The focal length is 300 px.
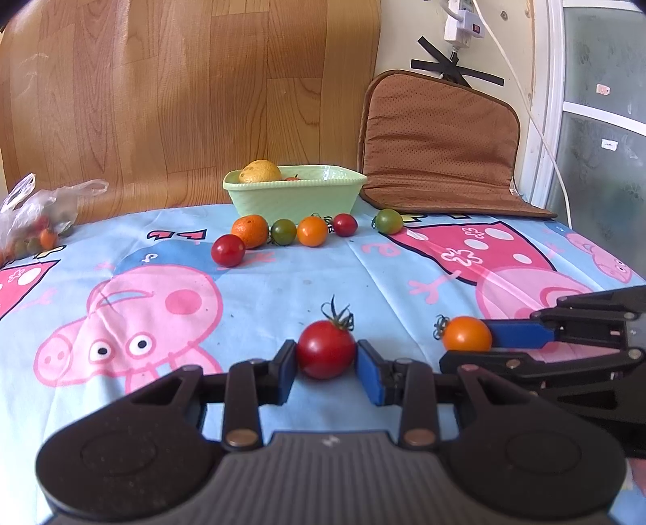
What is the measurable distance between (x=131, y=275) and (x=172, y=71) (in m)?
0.34

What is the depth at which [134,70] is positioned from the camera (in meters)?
0.31

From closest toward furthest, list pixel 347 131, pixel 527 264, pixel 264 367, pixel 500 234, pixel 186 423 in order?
1. pixel 186 423
2. pixel 264 367
3. pixel 527 264
4. pixel 500 234
5. pixel 347 131

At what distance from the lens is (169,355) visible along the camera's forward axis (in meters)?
0.16

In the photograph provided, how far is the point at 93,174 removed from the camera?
1.266 feet

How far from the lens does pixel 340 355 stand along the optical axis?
141 mm

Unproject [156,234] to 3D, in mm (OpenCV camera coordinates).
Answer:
(-204, -50, 308)

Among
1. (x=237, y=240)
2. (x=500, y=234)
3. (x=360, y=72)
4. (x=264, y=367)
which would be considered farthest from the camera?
(x=360, y=72)

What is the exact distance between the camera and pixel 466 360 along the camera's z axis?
0.14m

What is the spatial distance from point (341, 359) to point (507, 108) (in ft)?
2.13

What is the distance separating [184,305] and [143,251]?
128 mm

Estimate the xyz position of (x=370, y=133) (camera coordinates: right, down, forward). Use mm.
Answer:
(67, -244, 466)

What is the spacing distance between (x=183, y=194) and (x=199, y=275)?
275 mm

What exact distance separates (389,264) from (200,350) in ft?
0.56

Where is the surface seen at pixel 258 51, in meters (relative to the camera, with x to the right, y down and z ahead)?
(-0.108, -0.339, 0.348)

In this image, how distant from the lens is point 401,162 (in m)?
0.49

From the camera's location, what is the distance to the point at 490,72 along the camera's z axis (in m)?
0.45

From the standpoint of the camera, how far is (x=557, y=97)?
422 millimetres

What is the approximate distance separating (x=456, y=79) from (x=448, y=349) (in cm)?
53.6

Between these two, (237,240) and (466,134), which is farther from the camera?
(466,134)

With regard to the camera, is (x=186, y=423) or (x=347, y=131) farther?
(x=347, y=131)

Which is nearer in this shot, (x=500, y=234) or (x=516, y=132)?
(x=500, y=234)

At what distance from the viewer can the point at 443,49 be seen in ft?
1.34
